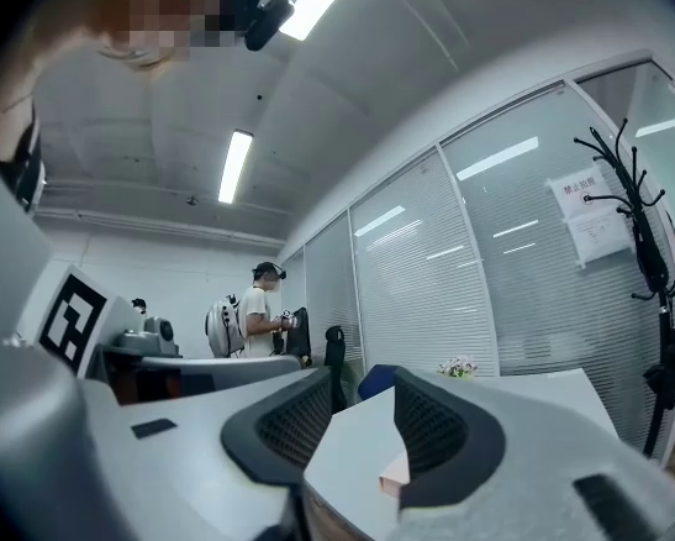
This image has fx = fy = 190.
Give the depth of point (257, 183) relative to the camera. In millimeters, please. It's about 3177 mm away.
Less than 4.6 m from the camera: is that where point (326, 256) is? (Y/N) Y.
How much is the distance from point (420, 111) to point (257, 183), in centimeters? It comes to 290.3 cm.
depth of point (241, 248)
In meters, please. Somewhere near 3.742 m.
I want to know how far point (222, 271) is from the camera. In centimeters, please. It's 341.9 cm away.
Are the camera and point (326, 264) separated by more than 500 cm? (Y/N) N.
